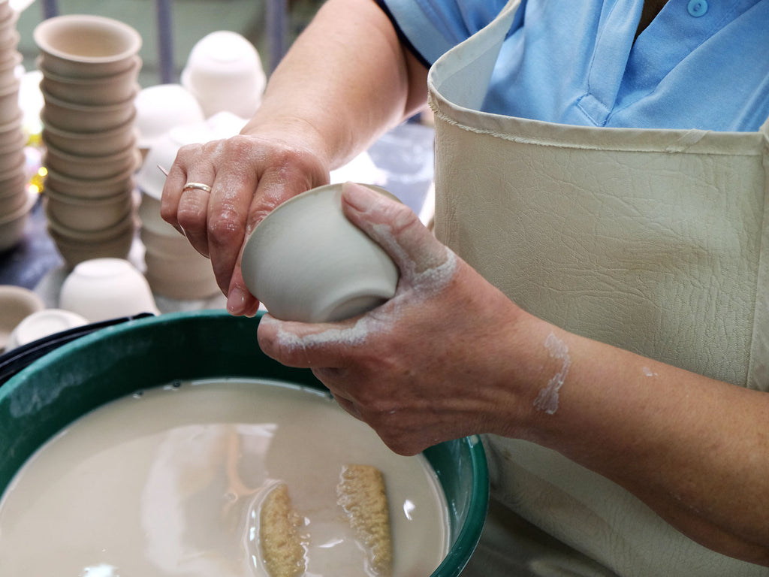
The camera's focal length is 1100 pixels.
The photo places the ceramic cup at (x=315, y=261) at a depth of 57 cm.
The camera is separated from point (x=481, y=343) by 57 cm.
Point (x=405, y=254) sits 56 cm from the camera.
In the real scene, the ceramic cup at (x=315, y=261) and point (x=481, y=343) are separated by 10 cm, point to point.
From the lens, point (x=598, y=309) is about 65 cm away.
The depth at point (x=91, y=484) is 72 cm.
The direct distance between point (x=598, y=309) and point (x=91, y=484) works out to 34 cm.
